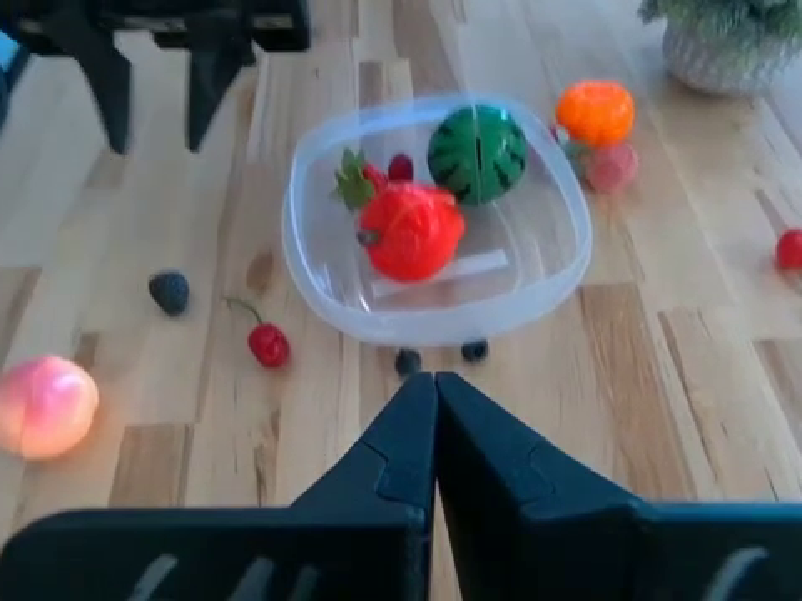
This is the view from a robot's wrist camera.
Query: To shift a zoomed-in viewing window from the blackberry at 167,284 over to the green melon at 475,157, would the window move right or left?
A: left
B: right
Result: B: right
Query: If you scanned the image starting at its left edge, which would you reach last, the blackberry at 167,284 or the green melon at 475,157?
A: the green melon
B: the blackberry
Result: A: the green melon
